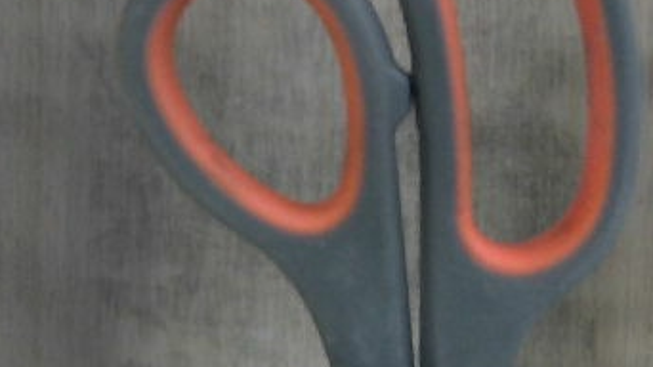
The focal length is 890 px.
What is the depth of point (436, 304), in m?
0.140
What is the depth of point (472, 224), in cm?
14.0
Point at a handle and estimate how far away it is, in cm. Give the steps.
Pixel: (487, 285)
Opposite edges: (421, 157), (636, 139)
Apparent span = √((636 - 421)² + (157 - 139)²) = 216 px
Physical span ≈ 3.6 cm
Depth = focal length · physical span / apparent span = 890 · 3.6 / 216 = 14.8 cm
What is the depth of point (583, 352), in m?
0.231
